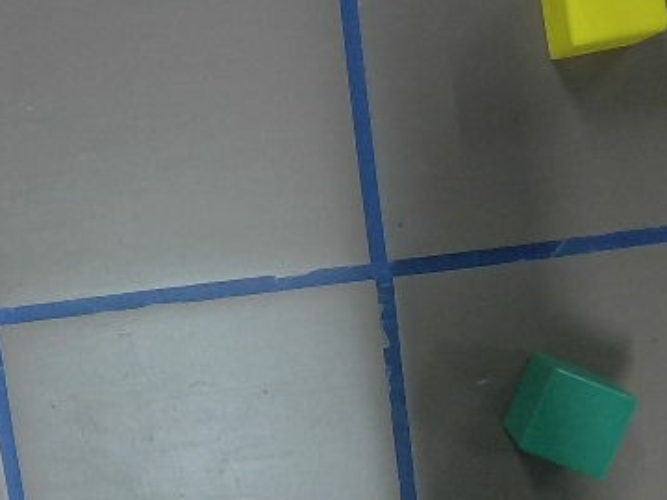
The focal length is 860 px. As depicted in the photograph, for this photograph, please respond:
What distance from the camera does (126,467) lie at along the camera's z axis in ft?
1.701

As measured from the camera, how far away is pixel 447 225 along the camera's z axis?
509mm

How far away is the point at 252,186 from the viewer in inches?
19.93

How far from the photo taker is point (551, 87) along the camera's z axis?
504mm

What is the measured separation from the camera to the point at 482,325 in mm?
514

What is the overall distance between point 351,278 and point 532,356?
11.8cm

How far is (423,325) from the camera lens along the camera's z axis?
0.513m

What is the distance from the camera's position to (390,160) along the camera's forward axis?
1.660 feet

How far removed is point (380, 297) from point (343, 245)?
3.8 cm

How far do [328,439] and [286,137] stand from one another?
0.601 ft

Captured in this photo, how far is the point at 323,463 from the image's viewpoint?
0.519m

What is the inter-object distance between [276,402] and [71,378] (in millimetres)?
126

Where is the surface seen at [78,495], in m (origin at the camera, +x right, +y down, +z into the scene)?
(-0.158, 0.152, 0.519)

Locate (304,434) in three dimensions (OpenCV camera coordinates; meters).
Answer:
(-0.017, 0.112, 0.518)

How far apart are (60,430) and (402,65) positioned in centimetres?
30.0

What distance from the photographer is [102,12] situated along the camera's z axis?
498mm

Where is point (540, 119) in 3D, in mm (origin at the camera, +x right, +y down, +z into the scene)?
(118, -75, 505)

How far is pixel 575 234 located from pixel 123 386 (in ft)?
0.932
